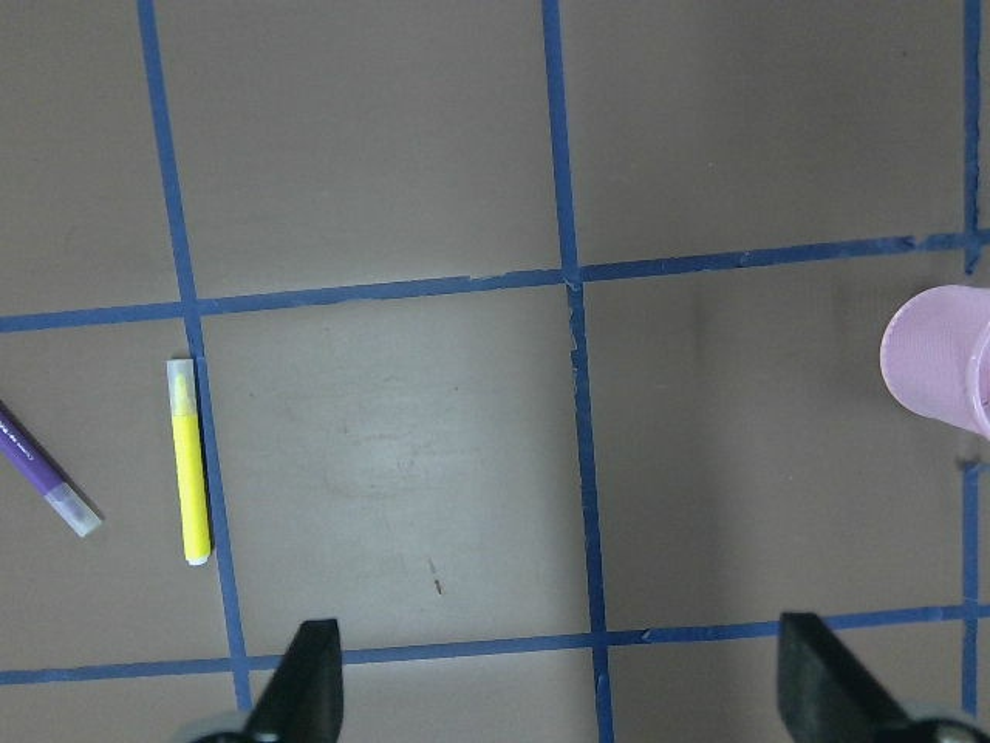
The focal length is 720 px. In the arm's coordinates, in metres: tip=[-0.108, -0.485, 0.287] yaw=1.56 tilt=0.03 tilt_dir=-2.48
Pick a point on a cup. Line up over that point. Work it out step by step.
Cup: at (942, 361)
Going straight down, the gripper lands at: (531, 422)
Gap right in the image ≈ 0.216 m
Gap up in the image ≈ 0.040 m
Image right, in the arm's axes = (cos(yaw), sin(yaw)) = (cos(1.56), sin(1.56)) = (0.011, 1.000)
Image up, in the arm's axes = (-sin(yaw), cos(yaw)) = (-1.000, 0.011)
Move = gap right × image right + gap up × image up = 0.216 × (0.011, 1.000) + 0.040 × (-1.000, 0.011) = (-0.038, 0.216) m
Target = tip + move = (-0.108, -0.485) + (-0.038, 0.216) = (-0.146, -0.269) m
Distance to move = √((-0.038)² + 0.216²) = 0.219 m
Lined up before the move (within 0.02 m)? 0.219 ≥ 0.02, so no
